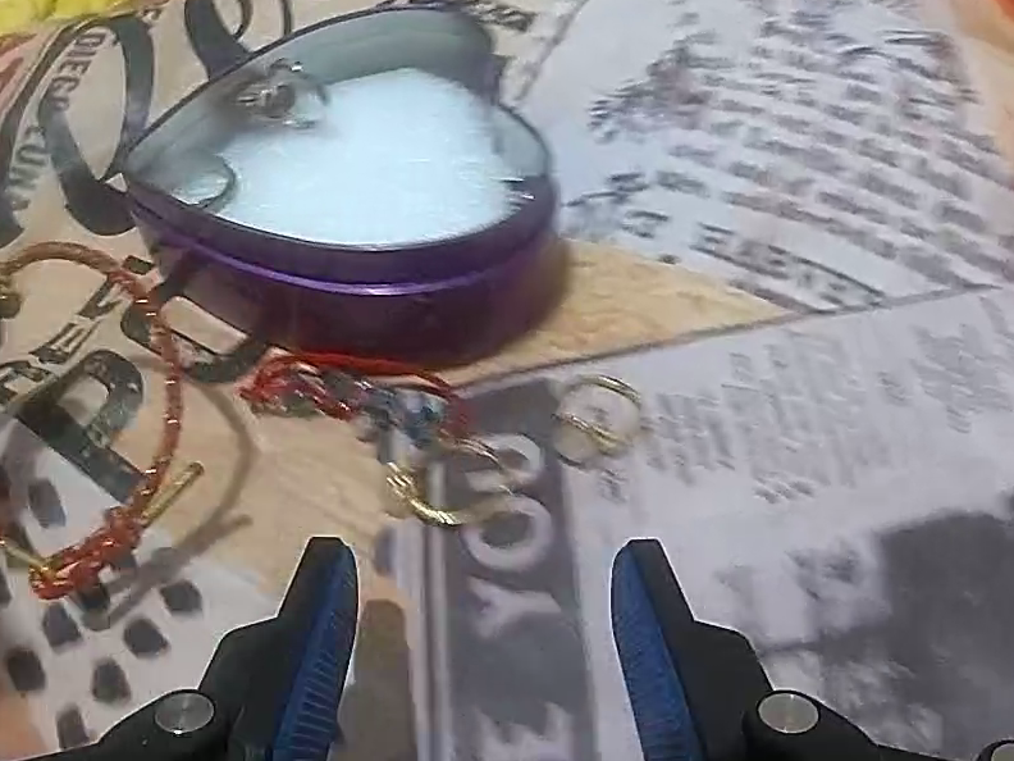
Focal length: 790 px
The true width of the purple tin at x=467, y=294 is 9 centimetres.
